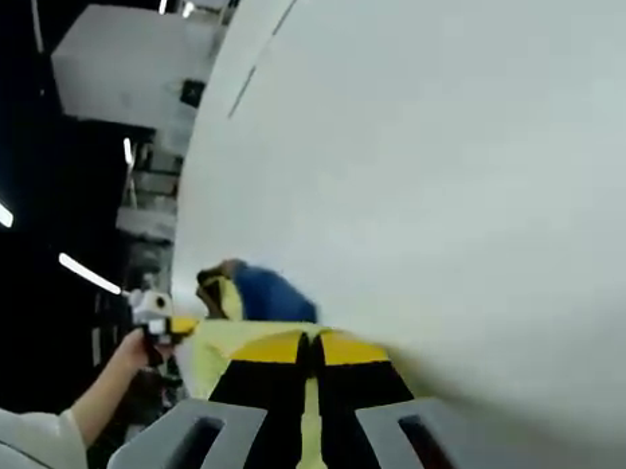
Tell me how far into the scene the spot at (325,214) sits, measured from the camera.

approximately 14.1 cm

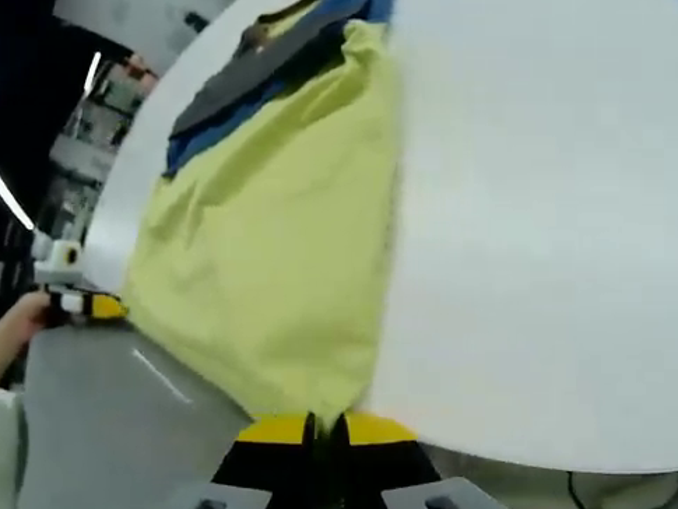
Tell me how far into the scene the spot at (276,403) sits, measured from the camera.

approximately 12.9 cm

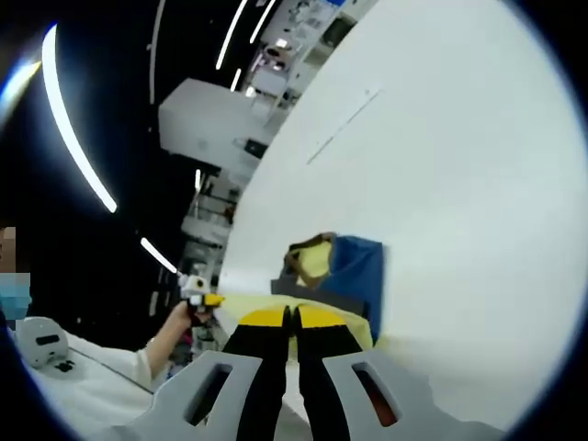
Tell me how far into the scene the spot at (254,189) sits, measured from the camera.

approximately 129.0 cm

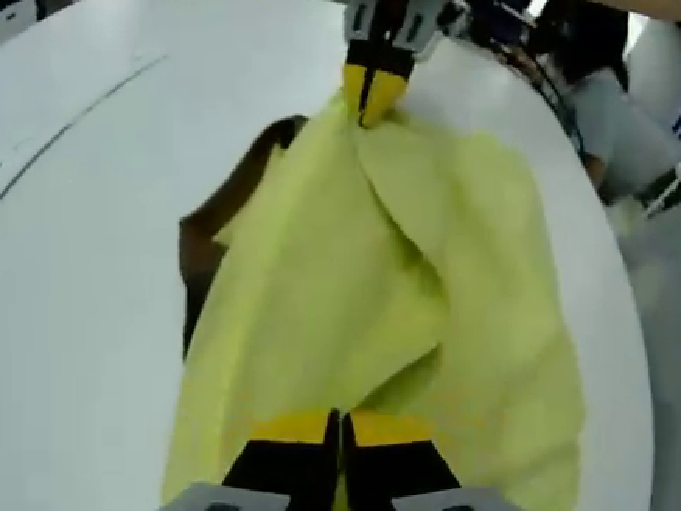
Tell me how far into the scene the spot at (338,114) sits, measured from the camera.

approximately 23.2 cm

